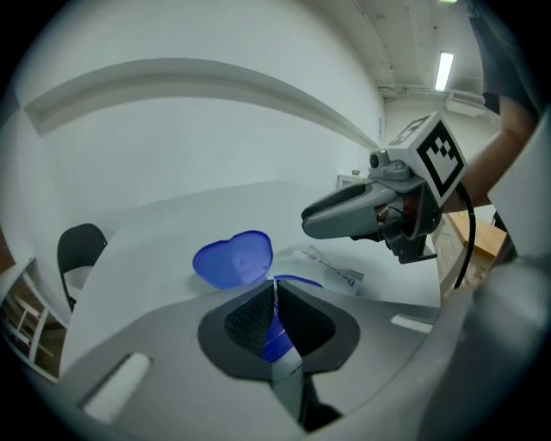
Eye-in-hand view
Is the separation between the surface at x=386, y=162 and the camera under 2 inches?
no
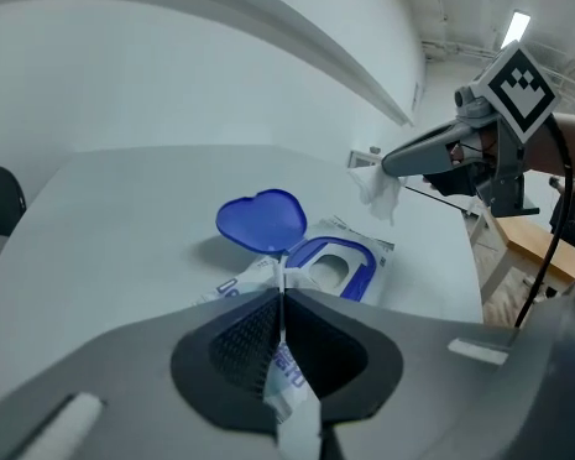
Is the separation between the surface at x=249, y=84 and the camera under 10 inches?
no
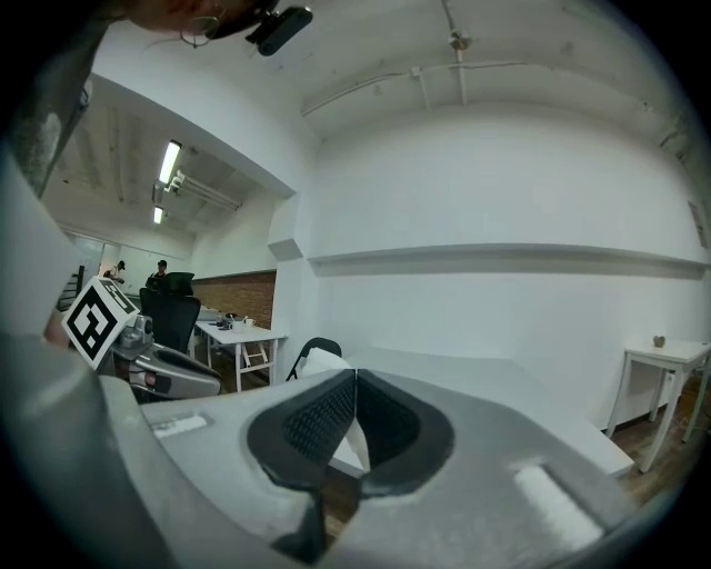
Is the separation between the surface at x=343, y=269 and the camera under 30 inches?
no
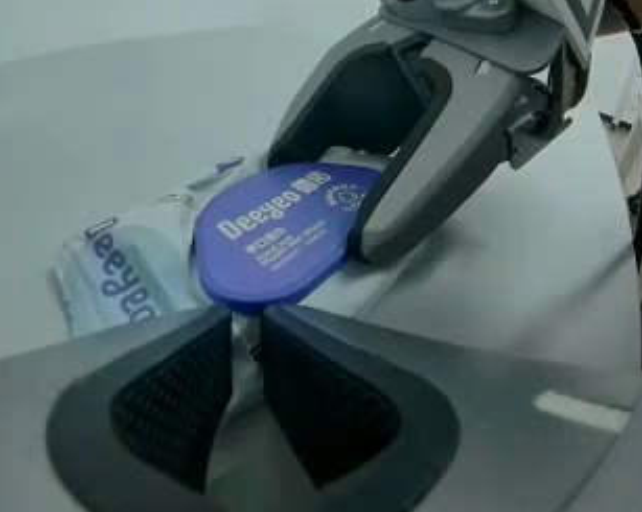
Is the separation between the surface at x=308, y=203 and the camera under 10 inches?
yes
